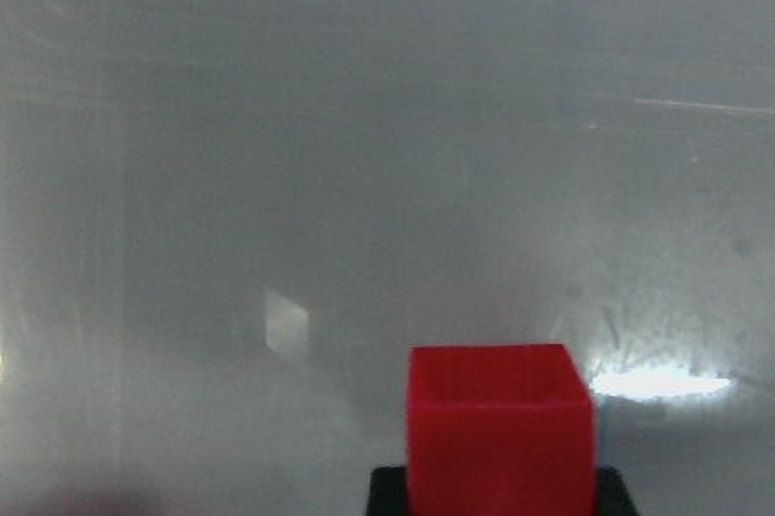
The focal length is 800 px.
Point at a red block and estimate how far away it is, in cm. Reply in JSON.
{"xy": [499, 473], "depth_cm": 13.9}
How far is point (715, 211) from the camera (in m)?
0.184
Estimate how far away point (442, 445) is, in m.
0.139
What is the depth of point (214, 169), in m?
0.178
